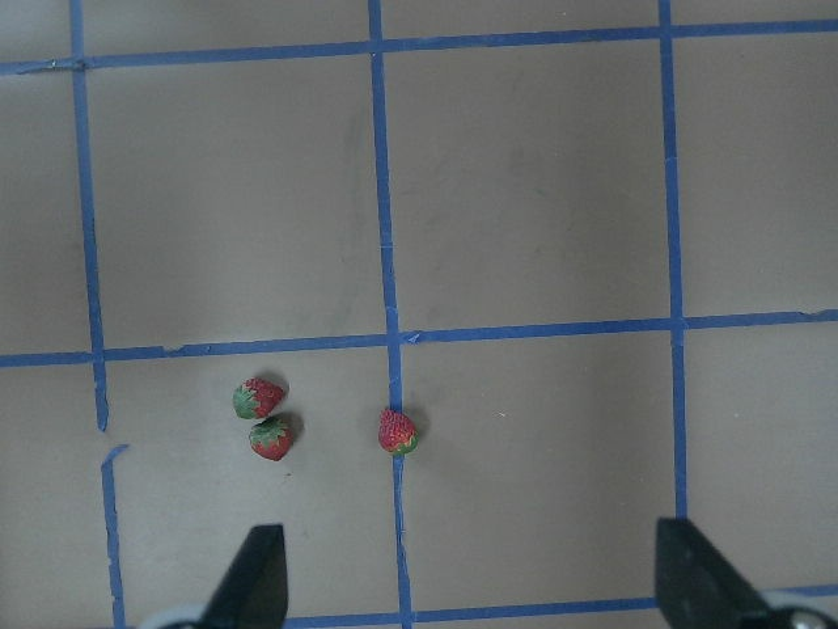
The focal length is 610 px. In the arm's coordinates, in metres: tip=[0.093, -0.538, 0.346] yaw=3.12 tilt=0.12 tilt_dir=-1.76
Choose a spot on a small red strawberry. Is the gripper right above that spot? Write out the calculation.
Small red strawberry: pixel (397, 433)
Going straight down, the gripper lands at: (433, 390)
Gap right in the image: about -0.030 m
Gap up in the image: about -0.030 m
Image right, in the arm's axes = (cos(yaw), sin(yaw)) = (cos(3.12), sin(3.12)) = (-1.000, 0.022)
Image up, in the arm's axes = (-sin(yaw), cos(yaw)) = (-0.022, -1.000)
Move = gap right * image right + gap up * image up = -0.030 * (-1.000, 0.022) + (-0.030) * (-0.022, -1.000) = (0.031, 0.029) m
Target = tip + move = (0.093, -0.538) + (0.031, 0.029) = (0.124, -0.509) m
Length of the move = sqrt(0.031^2 + 0.029^2) = 0.042 m
Lined up (within 0.02 m)? 0.042 >= 0.02, so no
